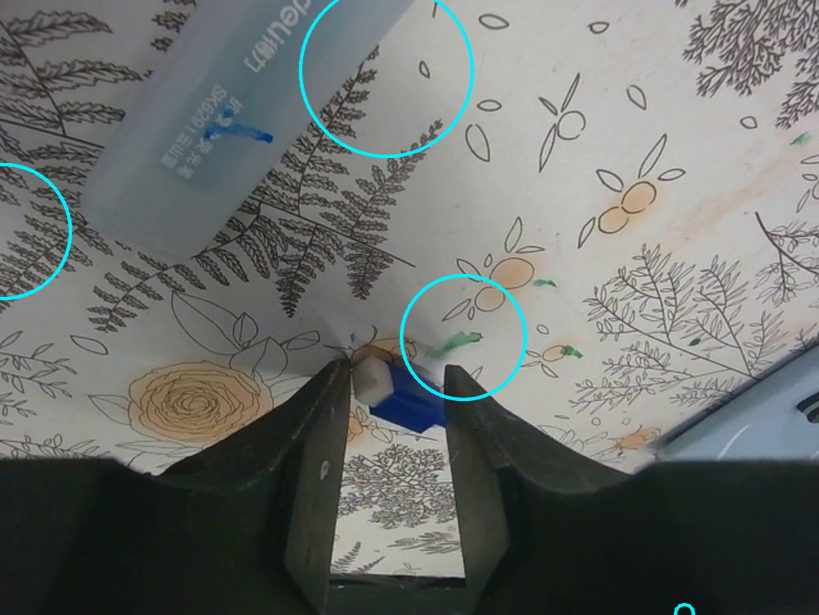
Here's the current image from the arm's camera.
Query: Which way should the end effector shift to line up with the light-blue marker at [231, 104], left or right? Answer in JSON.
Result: {"answer": "left"}
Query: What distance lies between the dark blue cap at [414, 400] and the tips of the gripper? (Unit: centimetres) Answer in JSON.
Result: {"answer_cm": 1.0}
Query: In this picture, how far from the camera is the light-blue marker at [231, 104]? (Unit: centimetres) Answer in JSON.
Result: {"answer_cm": 7.8}
